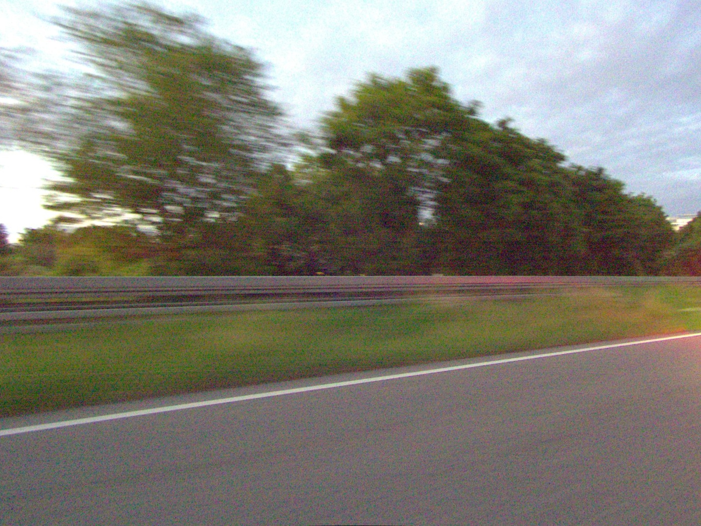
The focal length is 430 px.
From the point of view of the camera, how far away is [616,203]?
108ft

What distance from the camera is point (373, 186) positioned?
28.1 m

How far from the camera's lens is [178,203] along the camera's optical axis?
71.3 ft

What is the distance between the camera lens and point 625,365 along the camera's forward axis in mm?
6357

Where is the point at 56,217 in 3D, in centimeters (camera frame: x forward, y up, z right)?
(1954, 194, -1313)

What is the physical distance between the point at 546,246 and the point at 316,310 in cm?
3408

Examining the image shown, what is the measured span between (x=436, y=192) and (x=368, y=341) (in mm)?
20520

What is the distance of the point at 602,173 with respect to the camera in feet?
108

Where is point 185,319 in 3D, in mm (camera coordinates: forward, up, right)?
(7008, -874, -2657)

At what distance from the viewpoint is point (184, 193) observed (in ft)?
69.3

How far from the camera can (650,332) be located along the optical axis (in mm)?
9496

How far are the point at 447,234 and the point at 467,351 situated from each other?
23.3m

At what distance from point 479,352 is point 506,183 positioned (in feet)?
67.9

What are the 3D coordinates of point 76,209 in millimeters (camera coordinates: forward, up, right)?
(19986, 2358, -12494)

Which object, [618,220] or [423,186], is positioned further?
[618,220]

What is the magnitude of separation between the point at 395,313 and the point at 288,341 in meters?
2.96

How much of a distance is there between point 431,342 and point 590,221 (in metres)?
30.2

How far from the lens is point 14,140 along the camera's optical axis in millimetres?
15366

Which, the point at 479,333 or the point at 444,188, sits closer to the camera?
the point at 479,333

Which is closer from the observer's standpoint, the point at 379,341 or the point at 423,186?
the point at 379,341

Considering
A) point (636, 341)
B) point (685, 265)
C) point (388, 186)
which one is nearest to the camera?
point (636, 341)

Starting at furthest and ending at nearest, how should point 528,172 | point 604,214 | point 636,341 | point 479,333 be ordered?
point 604,214 → point 528,172 → point 636,341 → point 479,333

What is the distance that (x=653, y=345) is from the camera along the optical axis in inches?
317
